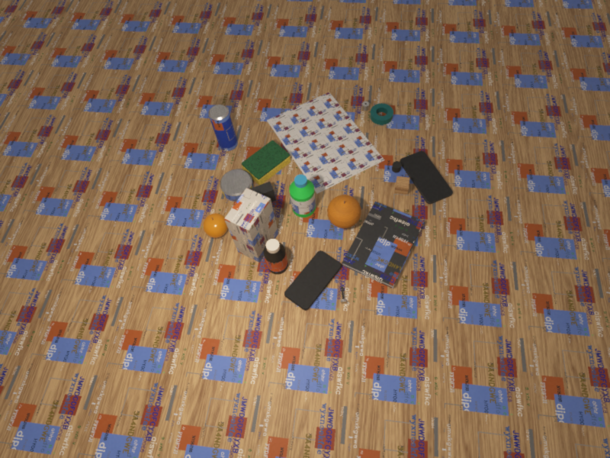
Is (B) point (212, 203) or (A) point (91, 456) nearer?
(A) point (91, 456)

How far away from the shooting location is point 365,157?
4.142 feet

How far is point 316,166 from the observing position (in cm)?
125.9

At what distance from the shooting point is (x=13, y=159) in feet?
4.38

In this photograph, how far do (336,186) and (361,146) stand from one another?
5.80 inches

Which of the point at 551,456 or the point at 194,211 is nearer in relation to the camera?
the point at 551,456

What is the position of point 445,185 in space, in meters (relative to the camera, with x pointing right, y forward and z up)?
(0.362, 1.194, 0.111)

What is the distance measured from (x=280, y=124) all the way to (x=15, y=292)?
0.81m

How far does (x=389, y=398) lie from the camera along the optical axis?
3.150 ft

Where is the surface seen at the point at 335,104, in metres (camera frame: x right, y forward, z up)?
(0.088, 1.362, 0.363)

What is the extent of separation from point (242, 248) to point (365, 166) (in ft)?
1.32

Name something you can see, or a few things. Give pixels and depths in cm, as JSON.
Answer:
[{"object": "can", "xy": [223, 127], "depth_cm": 121.4}, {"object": "bottle", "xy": [275, 256], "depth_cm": 103.9}, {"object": "sponge", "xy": [266, 162], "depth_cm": 123.3}]

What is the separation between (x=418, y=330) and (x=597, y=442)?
38.7 centimetres

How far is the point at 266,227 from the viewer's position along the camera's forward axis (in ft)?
3.51

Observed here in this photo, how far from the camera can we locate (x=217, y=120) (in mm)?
1188

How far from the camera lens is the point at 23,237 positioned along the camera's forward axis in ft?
3.95

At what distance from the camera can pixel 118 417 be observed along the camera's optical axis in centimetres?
97.4
